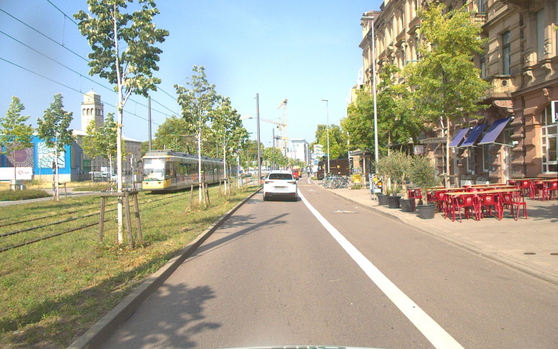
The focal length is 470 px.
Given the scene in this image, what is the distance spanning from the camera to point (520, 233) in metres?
10.7

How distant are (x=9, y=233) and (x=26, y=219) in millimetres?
4515

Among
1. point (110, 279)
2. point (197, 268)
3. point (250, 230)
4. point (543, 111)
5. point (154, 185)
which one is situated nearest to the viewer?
point (110, 279)

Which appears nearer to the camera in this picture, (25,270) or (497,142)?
(25,270)

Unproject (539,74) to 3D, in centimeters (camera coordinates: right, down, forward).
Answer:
(1107, -402, 2032)

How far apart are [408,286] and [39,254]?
703cm

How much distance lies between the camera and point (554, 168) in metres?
20.6

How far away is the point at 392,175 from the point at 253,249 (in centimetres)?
863

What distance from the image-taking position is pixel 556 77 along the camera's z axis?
62.4ft

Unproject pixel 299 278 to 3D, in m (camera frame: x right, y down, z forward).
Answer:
(0.24, 1.48, 6.83)

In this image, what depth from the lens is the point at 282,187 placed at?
24068 millimetres

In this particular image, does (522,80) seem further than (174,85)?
Yes

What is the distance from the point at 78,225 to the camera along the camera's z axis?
580 inches

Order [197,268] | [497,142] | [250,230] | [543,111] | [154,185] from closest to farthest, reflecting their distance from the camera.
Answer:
[197,268] < [250,230] < [543,111] < [497,142] < [154,185]

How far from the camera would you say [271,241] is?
10.5 meters

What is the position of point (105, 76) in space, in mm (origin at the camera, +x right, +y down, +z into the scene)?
(-3448, -1750, 9101)

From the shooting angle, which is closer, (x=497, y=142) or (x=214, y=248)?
(x=214, y=248)

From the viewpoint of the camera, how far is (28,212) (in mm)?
20793

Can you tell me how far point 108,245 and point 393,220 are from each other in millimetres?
9530

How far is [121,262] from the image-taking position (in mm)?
7535

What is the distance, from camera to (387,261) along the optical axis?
8212 mm

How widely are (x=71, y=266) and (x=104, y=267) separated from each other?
621 millimetres

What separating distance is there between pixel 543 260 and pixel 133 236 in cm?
720
